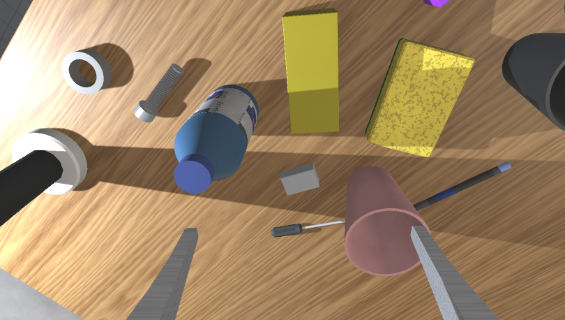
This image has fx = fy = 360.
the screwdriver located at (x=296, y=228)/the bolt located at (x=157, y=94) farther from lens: The screwdriver.
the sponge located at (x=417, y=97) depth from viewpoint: 385 mm.
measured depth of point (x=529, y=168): 442 mm.
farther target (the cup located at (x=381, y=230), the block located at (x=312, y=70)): The cup.
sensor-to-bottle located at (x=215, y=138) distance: 307 mm.
